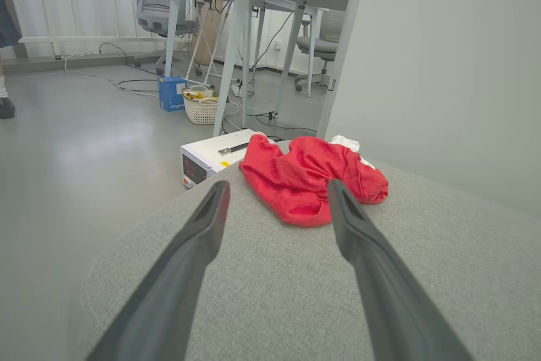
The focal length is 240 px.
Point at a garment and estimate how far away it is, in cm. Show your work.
Pixel: (299, 178)
Endpoints: (244, 177), (388, 184)
Size in the image = √((388 − 244)² + (184 − 177)²) = 144 px
Actual size ≈ 19.7 cm
Depth = focal length × actual size / size in the image = 240 × 19.7 / 144 = 32.8 cm
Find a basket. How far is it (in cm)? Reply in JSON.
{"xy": [200, 107], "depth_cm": 139.7}
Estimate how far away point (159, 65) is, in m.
2.368
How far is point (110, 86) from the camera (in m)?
2.011
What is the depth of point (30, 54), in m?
2.037
